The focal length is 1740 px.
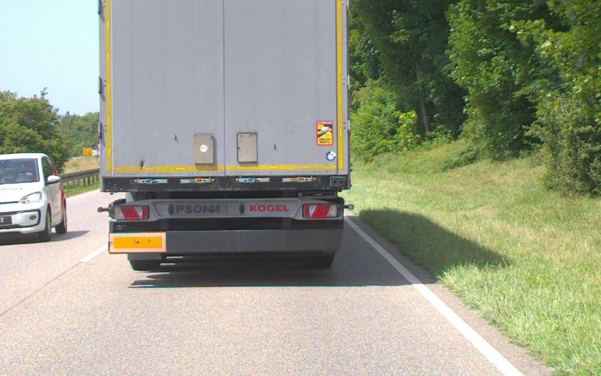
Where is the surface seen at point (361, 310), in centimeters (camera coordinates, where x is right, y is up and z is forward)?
(55, -109, 1564)

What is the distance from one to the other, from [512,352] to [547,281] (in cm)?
446

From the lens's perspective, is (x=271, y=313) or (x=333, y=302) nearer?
(x=271, y=313)

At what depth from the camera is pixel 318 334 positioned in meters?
13.7

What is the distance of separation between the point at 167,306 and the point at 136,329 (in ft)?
6.62

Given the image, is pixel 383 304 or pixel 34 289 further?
pixel 34 289

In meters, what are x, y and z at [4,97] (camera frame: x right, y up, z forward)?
(-12.01, 3.65, 70.55)

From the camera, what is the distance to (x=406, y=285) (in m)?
17.4

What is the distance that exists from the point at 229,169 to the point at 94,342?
407cm

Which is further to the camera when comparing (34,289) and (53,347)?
(34,289)

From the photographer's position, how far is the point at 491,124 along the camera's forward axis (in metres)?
66.7

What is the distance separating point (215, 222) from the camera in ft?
59.6

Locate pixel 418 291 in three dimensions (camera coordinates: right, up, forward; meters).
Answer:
(1.18, -1.03, 17.45)

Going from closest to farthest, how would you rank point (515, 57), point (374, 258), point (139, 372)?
point (139, 372), point (374, 258), point (515, 57)

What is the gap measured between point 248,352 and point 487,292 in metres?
4.27

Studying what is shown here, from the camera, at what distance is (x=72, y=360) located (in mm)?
12132

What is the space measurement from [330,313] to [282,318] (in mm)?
677

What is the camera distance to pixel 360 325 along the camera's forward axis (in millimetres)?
14211

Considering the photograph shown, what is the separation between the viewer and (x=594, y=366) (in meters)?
11.2

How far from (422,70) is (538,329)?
220 ft

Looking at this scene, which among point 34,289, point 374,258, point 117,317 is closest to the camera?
point 117,317

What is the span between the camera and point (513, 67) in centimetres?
5836

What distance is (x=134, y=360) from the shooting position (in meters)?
12.2
